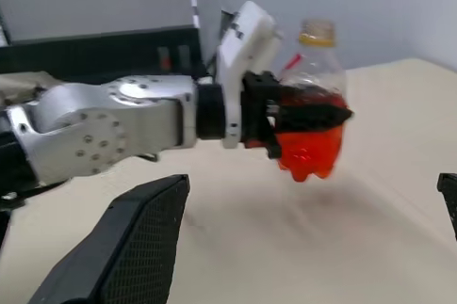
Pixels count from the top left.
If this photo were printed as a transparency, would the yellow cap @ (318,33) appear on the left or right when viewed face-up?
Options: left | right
right
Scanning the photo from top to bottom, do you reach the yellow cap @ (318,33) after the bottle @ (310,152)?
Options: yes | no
no
